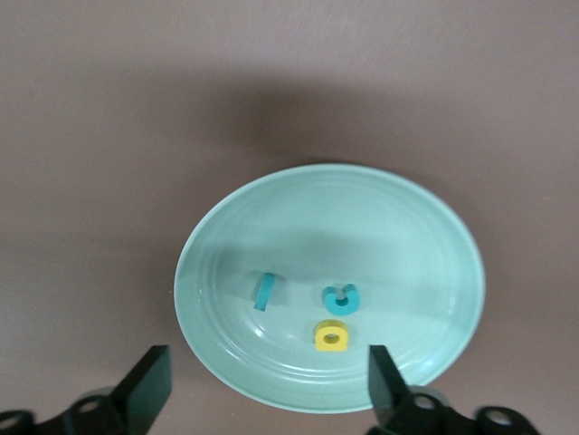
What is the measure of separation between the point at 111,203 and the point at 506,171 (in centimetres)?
24.6

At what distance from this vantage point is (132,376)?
123 millimetres

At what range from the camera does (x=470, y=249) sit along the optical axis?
20.4 centimetres

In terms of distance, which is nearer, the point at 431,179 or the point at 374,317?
the point at 431,179

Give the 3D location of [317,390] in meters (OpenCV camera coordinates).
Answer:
(0.020, 0.130, 0.270)

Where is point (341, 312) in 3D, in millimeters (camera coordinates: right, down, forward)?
(34, 63, 242)

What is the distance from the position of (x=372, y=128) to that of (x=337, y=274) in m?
0.10

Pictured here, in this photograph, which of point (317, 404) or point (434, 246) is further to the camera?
point (317, 404)

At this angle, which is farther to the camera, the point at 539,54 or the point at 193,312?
the point at 193,312

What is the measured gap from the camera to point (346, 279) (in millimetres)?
240

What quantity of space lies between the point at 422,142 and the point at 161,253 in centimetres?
18.2

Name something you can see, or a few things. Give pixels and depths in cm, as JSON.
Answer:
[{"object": "green plate", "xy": [415, 227], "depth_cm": 21.9}]

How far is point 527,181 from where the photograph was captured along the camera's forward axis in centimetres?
21.2

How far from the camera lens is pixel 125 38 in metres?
0.18

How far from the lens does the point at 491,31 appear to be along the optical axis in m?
0.18

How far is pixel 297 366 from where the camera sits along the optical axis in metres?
0.27

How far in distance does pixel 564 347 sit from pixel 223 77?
1.024 ft

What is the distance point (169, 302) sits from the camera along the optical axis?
25.6 cm
